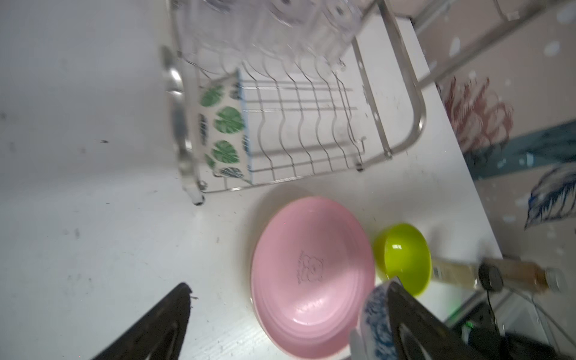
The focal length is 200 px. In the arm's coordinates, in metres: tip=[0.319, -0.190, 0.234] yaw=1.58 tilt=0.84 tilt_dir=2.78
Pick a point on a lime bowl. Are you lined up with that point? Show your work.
Lime bowl: pixel (405, 255)
Spot straight below the gripper: (226, 259)
Error right in the image: about 0.323 m
Error up in the image: about -0.003 m
Image right, in the arm's axes = (cos(yaw), sin(yaw)) = (cos(1.58), sin(1.58)) = (-0.009, 1.000)
Image up, in the arm's axes = (-sin(yaw), cos(yaw)) = (-1.000, -0.009)
Move = error right * image right + error up * image up = 0.323 * (-0.009, 1.000) + (-0.003) * (-1.000, -0.009) = (0.000, 0.323) m
Goal = tip + move = (0.319, -0.190) + (0.000, 0.323) = (0.319, 0.133) m
Distance to move = sqrt(0.000^2 + 0.323^2) = 0.323 m
Lined up (within 0.02 m)? 0.323 >= 0.02, so no
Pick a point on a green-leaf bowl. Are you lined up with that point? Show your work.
Green-leaf bowl: pixel (224, 124)
Spot straight below the gripper: (226, 259)
Error right in the image: about -0.028 m
Error up in the image: about 0.118 m
Image right, in the arm's axes = (cos(yaw), sin(yaw)) = (cos(1.58), sin(1.58)) = (-0.009, 1.000)
Image up, in the arm's axes = (-sin(yaw), cos(yaw)) = (-1.000, -0.009)
Move = error right * image right + error up * image up = -0.028 * (-0.009, 1.000) + 0.118 * (-1.000, -0.009) = (-0.118, -0.029) m
Goal = tip + move = (0.319, -0.190) + (-0.118, -0.029) = (0.201, -0.219) m
Distance to move = sqrt((-0.118)^2 + (-0.029)^2) = 0.122 m
Lined up (within 0.02 m)? 0.122 >= 0.02, so no
